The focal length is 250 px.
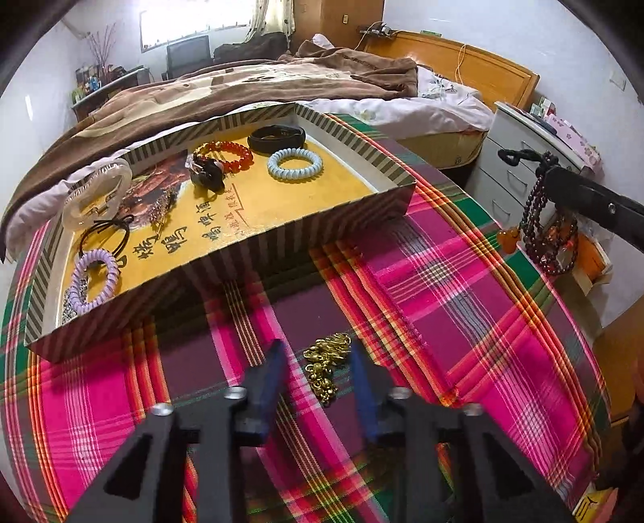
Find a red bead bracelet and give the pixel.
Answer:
(226, 155)

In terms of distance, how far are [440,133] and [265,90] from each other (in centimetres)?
61.3

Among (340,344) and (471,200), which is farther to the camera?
(471,200)

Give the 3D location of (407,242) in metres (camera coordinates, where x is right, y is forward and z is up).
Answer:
(0.067, 0.178, 0.030)

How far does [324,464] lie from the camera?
96mm

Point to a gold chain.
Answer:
(327, 362)

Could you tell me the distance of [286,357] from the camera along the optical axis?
0.115 meters

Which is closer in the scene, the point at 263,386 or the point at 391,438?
the point at 391,438

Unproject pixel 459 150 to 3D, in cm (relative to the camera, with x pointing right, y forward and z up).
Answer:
(53.1, 73.0, 49.6)

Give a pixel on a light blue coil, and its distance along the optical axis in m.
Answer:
[295,164], 0.226 m

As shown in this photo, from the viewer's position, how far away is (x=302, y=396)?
0.116 metres

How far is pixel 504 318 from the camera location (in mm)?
144

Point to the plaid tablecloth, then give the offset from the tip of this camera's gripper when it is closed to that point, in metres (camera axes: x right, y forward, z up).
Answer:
(463, 302), offset (0.101, 0.021, 0.020)

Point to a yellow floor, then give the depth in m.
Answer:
[322,198], 0.198 m

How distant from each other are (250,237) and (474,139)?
3.307 feet

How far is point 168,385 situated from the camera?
0.111m

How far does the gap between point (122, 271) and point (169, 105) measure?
2.675 feet

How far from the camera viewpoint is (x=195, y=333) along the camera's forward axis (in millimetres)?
130

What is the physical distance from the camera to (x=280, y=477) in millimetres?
91

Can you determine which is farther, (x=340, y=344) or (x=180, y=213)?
(x=180, y=213)

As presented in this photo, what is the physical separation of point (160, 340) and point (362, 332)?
122mm

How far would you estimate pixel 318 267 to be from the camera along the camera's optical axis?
0.161 metres
